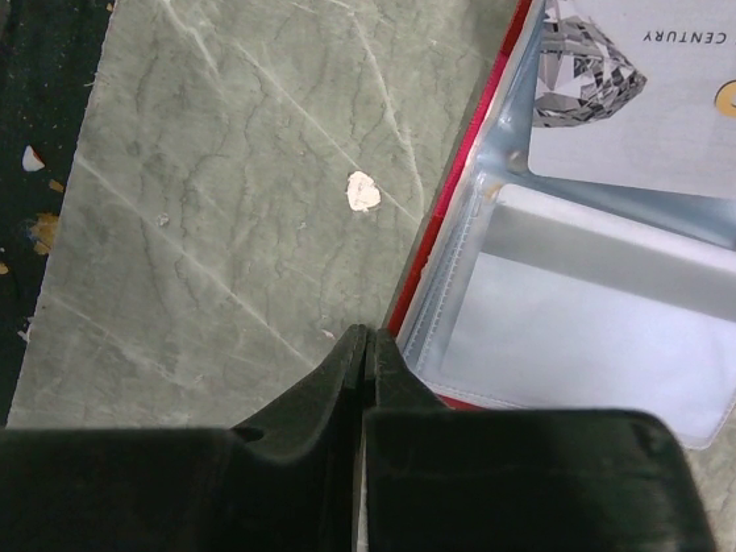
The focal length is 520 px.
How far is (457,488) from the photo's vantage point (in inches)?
1.23

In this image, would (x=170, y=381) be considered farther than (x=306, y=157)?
Yes

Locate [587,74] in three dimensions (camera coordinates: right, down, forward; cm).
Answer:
(5.1, -4.7, 11.8)

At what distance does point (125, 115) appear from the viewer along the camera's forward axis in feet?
0.437

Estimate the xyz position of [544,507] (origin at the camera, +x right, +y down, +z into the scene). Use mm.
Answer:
(11, 14, 30)

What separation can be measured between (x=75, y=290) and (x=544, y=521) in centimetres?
15.2

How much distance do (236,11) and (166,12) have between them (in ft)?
0.055

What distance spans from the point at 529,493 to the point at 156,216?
0.133 metres

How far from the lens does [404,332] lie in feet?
0.473

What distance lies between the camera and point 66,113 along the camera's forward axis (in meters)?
0.150

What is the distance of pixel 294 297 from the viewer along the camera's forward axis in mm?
150

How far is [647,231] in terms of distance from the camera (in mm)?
131

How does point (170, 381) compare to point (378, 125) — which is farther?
point (170, 381)

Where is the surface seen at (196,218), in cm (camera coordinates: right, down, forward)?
(-4.6, -1.6, 14.2)

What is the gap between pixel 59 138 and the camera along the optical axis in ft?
0.499

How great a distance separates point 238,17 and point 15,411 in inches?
5.33

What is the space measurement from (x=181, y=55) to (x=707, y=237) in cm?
14.4

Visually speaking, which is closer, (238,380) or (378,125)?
(378,125)

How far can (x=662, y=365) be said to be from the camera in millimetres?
141

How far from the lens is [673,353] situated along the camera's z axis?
0.459ft
